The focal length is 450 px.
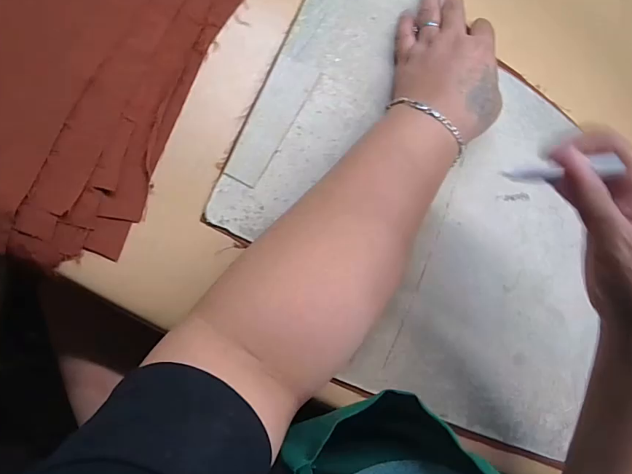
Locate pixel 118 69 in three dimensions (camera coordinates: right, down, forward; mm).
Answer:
(-126, -115, 263)

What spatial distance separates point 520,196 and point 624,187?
15.6cm

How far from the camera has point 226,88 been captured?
288 mm

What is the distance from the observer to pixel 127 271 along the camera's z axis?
268 mm

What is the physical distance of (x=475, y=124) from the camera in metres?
0.271

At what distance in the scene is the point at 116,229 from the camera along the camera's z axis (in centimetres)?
26.4

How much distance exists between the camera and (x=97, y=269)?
263mm

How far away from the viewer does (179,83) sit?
277mm

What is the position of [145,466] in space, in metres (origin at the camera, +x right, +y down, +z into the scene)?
(-0.061, 0.086, 0.142)

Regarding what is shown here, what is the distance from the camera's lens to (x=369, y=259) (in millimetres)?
237

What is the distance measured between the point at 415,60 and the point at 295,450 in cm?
25.8

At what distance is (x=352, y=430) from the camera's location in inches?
10.93

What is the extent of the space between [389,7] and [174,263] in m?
0.252

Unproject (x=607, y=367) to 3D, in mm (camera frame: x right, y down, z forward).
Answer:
(177, 71, 217)

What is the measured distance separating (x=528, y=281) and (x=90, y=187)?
1.077 feet

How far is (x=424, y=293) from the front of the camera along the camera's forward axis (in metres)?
0.308

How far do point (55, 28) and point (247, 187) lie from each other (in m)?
0.181
